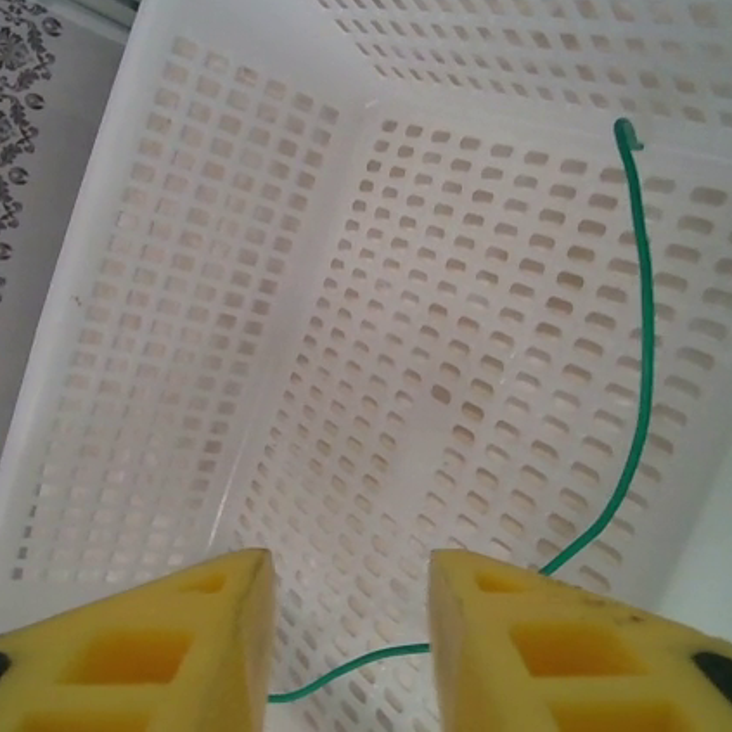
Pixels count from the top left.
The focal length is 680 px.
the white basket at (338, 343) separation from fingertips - 21 centimetres
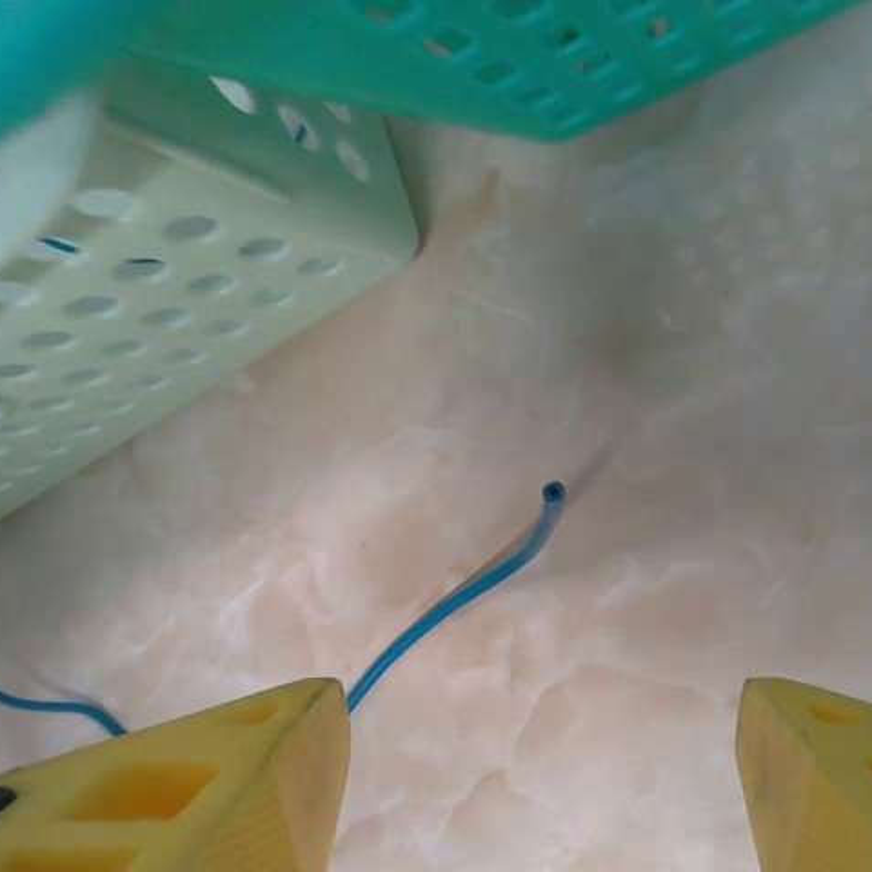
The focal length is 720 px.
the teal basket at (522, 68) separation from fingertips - 9 centimetres
